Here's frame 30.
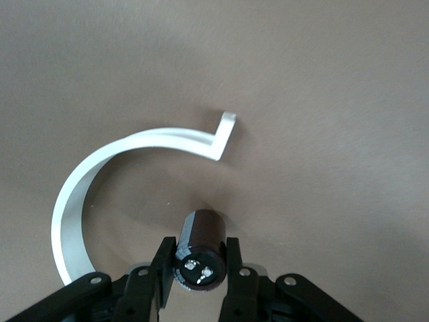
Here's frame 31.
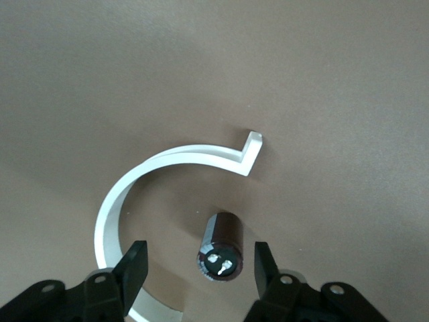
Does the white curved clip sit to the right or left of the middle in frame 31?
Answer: left
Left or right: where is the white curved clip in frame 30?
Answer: left
